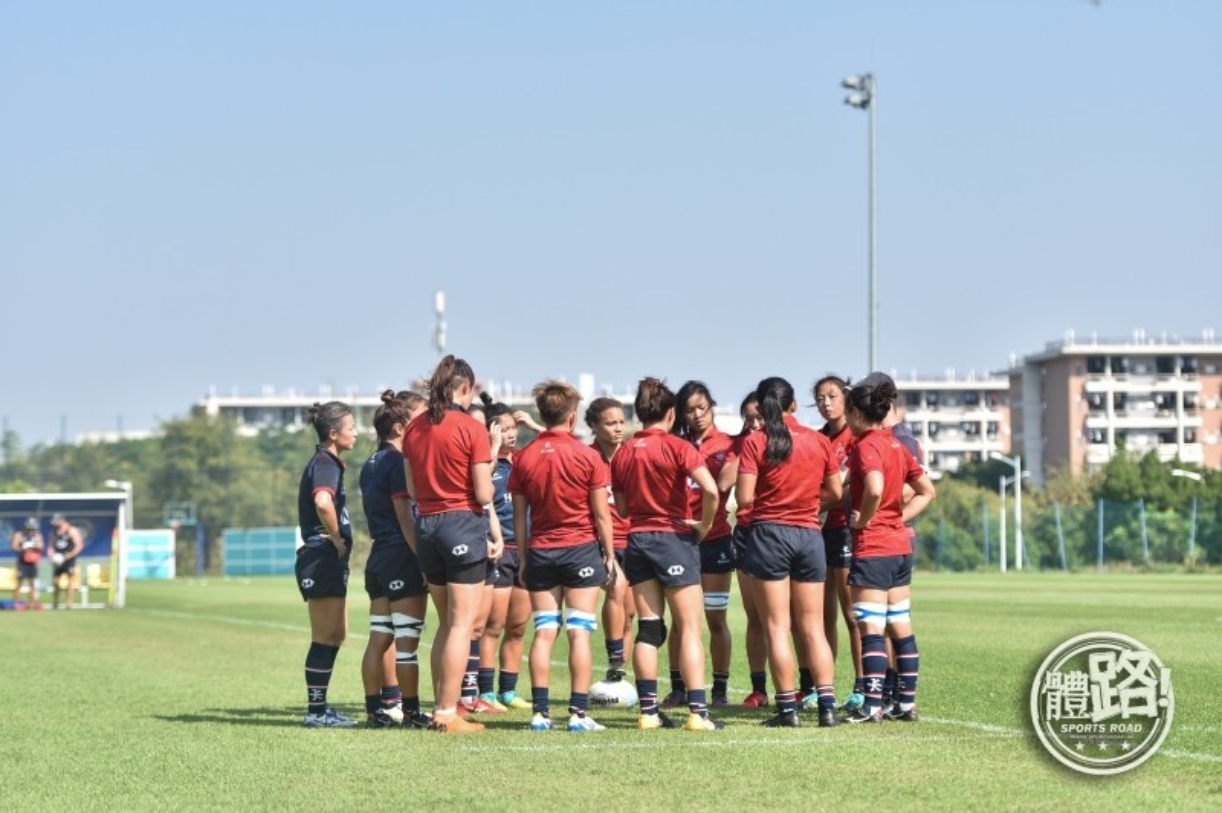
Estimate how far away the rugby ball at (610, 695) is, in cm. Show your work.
Opposite edges: (589, 694), (637, 694)
Real span: about 32.6 cm
Apparent span = 637 - 589 = 48 px
Focal length: about 1900 px
Distance = focal length * real span / apparent span = 1900 * 32.6 / 48 = 1290.4 cm
